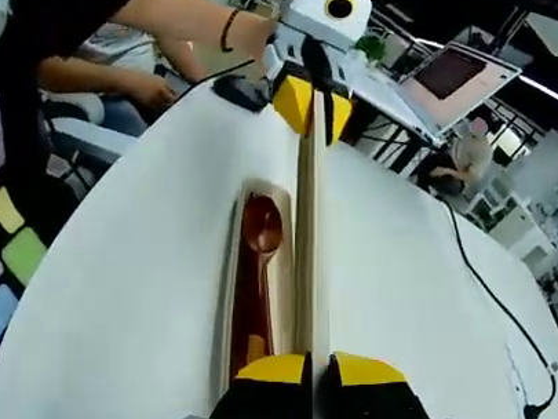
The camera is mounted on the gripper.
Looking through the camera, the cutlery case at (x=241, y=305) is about 20.5 cm away.
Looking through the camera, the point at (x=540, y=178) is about 366.9 cm away.
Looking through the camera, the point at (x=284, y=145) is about 43.7 cm away.
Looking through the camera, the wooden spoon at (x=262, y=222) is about 25.0 cm away.
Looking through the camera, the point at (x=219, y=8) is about 31.1 cm away.
